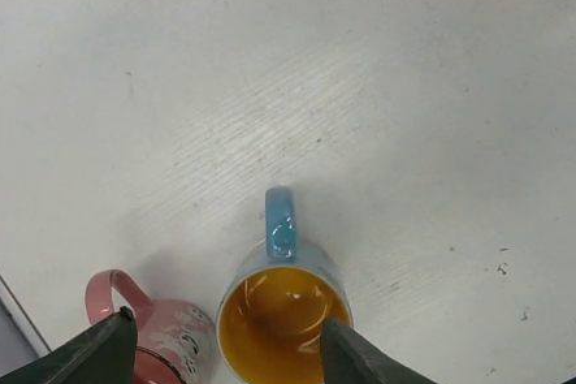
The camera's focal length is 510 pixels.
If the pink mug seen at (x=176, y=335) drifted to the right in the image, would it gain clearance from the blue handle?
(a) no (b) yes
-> (a)
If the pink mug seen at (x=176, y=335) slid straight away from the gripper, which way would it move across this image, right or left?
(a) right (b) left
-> (b)
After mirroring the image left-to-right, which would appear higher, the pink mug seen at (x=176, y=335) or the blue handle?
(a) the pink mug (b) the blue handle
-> (b)
